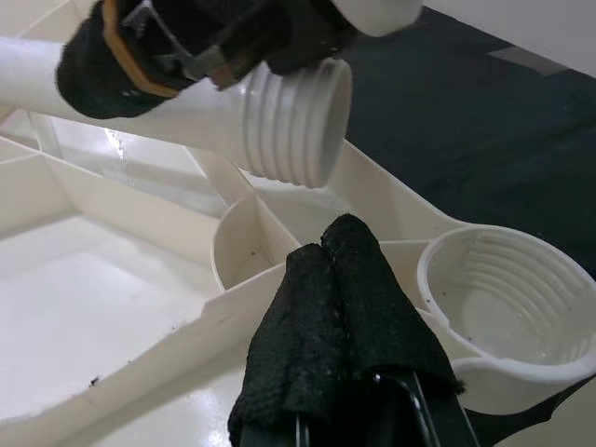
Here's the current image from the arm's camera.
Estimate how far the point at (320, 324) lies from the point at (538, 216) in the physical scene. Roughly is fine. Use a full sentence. The segment joining the point at (538, 216) and the point at (320, 324) has a length of 21 centimeters.
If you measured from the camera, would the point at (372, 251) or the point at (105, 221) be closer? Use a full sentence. Depth-wise, of the point at (372, 251) and the point at (105, 221), the nearer is the point at (372, 251).
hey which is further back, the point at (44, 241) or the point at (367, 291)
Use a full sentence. As for the point at (44, 241) and the point at (367, 291), the farther away is the point at (44, 241).
